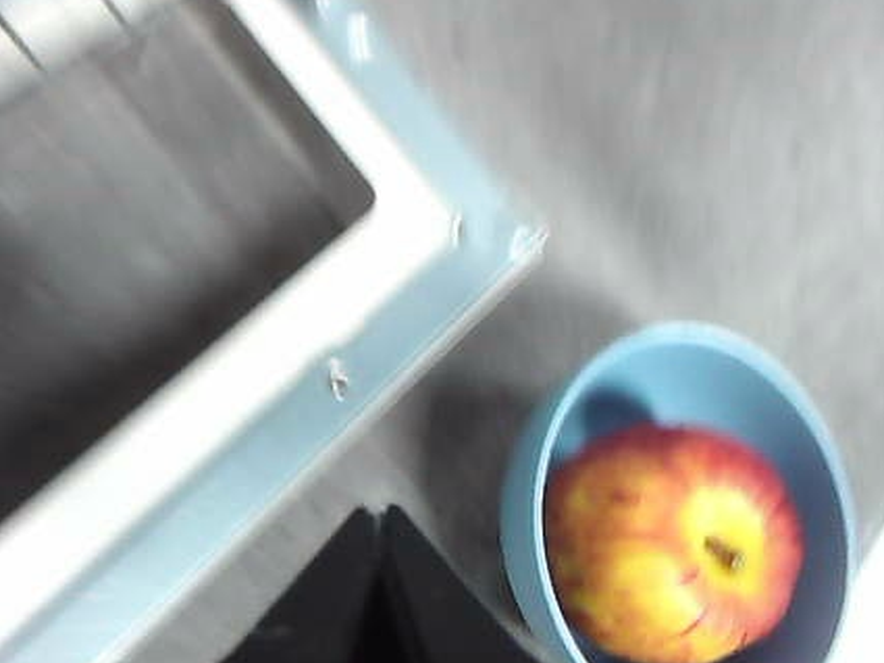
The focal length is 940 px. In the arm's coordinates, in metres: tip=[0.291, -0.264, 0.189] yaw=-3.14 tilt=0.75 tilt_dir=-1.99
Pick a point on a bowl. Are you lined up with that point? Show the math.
Bowl: at (531, 491)
Spot straight below the gripper: (204, 571)
Error right in the picture ~ 0.091 m
Error up in the picture ~ 0.022 m
Picture right, in the arm's axes = (cos(yaw), sin(yaw)) = (cos(-3.14), sin(-3.14)) = (-1.000, -0.002)
Picture up, in the arm's axes = (-sin(yaw), cos(yaw)) = (0.002, -1.000)
Move = error right * picture right + error up * picture up = 0.091 * (-1.000, -0.002) + 0.022 * (0.002, -1.000) = (-0.091, -0.022) m
Target = tip + move = (0.291, -0.264) + (-0.091, -0.022) = (0.200, -0.286) m
Distance to move = sqrt((-0.091)**2 + (-0.022)**2) = 0.094 m
Lined up (within 0.02 m)? 0.094 >= 0.02, so no
